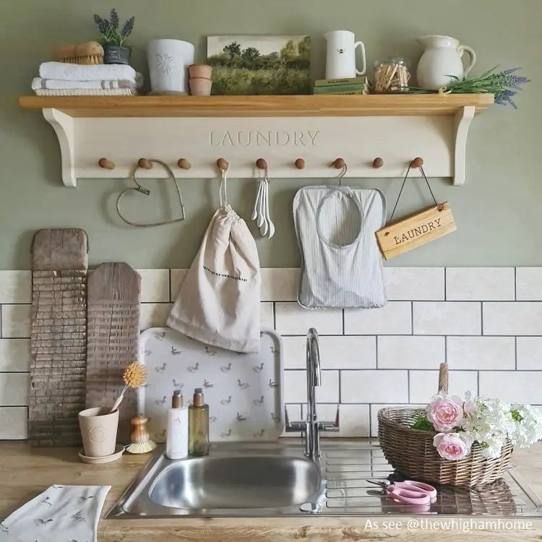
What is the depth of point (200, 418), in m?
1.592
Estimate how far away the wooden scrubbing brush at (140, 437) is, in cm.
159.3
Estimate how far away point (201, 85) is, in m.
1.568
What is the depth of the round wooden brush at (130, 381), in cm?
160.0
